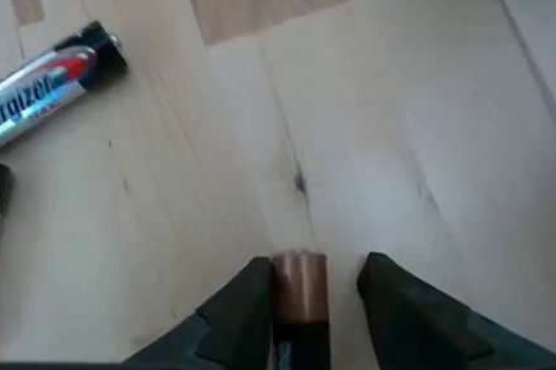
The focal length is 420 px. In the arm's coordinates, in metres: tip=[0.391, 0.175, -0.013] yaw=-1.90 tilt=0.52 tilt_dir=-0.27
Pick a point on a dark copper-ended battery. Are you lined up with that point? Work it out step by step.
Dark copper-ended battery: pixel (299, 311)
Spot straight below the gripper: (317, 281)
Error right in the picture ≈ -0.005 m
Error up in the picture ≈ -0.007 m
Picture right, in the arm's axes = (cos(yaw), sin(yaw)) = (cos(-1.90), sin(-1.90)) = (-0.323, -0.946)
Picture up, in the arm's axes = (-sin(yaw), cos(yaw)) = (0.946, -0.323)
Move = error right × picture right + error up × picture up = -0.005 × (-0.323, -0.946) + (-0.007) × (0.946, -0.323) = (-0.005, 0.007) m
New position = tip + move = (0.391, 0.175) + (-0.005, 0.007) = (0.386, 0.182) m
Distance to move = √((-0.005)² + 0.007²) = 0.009 m
Lined up (within 0.02 m)? 0.009 < 0.02, so yes
